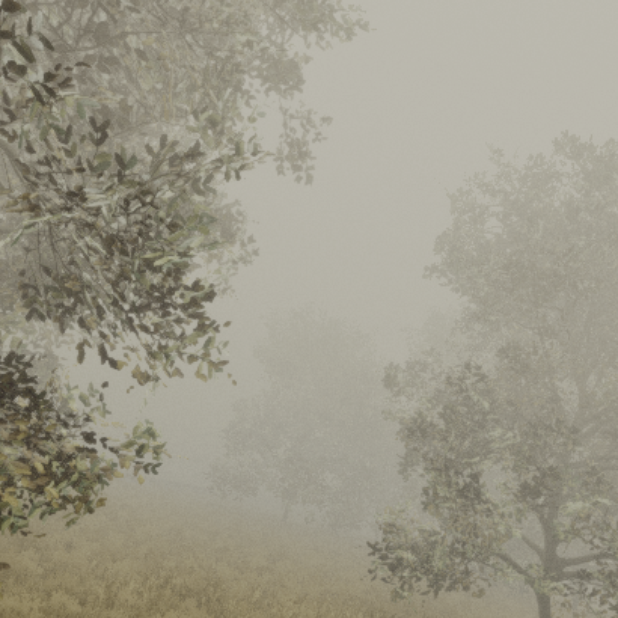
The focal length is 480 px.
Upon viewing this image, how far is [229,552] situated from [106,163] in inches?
550

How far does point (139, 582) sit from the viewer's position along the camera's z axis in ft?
30.8

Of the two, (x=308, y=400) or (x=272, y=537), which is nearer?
(x=272, y=537)

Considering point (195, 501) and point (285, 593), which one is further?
point (195, 501)

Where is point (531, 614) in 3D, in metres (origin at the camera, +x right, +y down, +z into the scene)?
(10.32, 14.20, 20.50)

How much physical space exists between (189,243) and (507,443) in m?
11.2

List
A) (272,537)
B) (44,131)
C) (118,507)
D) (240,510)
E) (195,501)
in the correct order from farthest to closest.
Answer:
(240,510), (195,501), (272,537), (118,507), (44,131)

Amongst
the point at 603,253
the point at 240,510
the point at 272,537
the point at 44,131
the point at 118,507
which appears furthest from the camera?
the point at 240,510

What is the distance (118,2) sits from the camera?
5603mm

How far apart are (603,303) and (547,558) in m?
7.61

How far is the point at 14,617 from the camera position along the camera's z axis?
6347mm

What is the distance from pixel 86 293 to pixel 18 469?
216cm

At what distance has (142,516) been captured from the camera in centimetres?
2083

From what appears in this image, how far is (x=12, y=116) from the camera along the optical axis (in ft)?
14.6

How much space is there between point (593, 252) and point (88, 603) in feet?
46.2

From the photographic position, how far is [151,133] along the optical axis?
12.3 meters

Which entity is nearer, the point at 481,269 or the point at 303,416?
the point at 481,269

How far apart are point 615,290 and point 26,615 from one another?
15.2m

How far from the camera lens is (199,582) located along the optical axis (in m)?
10.1

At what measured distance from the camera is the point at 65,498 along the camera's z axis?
21.3 ft

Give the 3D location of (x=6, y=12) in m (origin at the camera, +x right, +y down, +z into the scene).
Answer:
(-1.96, -1.89, 3.46)

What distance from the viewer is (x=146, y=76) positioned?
23.6 ft
